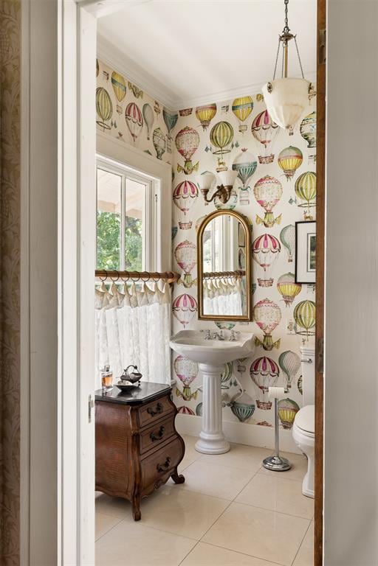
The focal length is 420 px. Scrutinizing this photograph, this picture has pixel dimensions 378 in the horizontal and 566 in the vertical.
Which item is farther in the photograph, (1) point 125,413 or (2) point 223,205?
(2) point 223,205

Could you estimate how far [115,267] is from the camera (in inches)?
119

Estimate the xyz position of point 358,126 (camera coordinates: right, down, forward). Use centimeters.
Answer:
(33, -30, 81)

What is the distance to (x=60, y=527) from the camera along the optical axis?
1.12 metres

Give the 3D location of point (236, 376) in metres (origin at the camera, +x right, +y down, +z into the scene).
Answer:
(0.39, 0.76, 3.39)

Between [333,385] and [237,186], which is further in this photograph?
[237,186]

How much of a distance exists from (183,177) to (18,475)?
2.86m

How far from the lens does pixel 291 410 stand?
320 centimetres

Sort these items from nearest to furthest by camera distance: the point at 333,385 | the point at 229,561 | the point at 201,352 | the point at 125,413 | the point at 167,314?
the point at 333,385
the point at 229,561
the point at 125,413
the point at 201,352
the point at 167,314

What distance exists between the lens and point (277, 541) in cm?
206

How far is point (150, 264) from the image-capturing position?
346 cm

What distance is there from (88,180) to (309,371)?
7.51 feet

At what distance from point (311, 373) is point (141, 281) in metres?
1.43

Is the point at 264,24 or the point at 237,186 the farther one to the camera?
the point at 237,186

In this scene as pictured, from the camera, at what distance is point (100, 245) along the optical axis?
288cm

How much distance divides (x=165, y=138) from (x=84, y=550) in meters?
3.09

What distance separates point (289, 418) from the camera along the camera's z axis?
321cm

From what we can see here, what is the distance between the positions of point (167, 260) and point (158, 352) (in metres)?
0.78

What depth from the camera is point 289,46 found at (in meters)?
2.75

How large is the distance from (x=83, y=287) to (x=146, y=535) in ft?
5.14

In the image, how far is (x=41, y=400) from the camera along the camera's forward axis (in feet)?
3.74

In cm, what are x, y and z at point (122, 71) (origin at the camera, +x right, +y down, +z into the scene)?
(-47, -151, 297)

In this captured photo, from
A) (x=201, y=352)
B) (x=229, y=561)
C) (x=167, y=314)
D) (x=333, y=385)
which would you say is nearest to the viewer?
(x=333, y=385)
